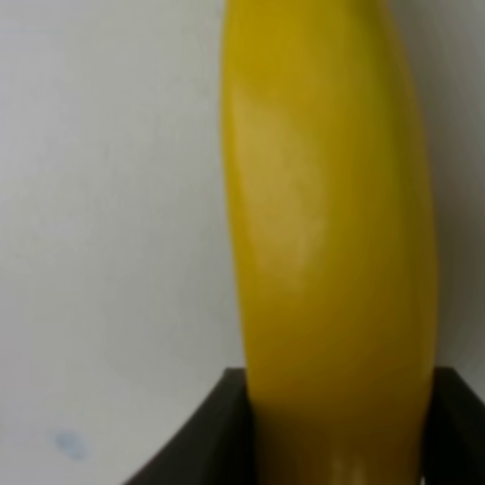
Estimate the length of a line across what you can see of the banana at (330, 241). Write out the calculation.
Physical span ≈ 3.1 cm
Endpoints: (234, 250), (434, 232)
Apparent span = sqrt((434 - 234)^2 + (250 - 232)^2) = 201 px
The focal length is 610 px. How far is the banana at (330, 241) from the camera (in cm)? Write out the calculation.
Distance = focal length * physical span / apparent span = 610 * 3.1 / 201 = 9.4 cm
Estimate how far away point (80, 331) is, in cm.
13.4
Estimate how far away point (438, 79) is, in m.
0.11
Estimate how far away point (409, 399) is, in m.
0.10
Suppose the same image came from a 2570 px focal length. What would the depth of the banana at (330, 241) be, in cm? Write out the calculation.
Distance = focal length * physical span / apparent span = 2570 * 3.1 / 201 = 39.6 cm
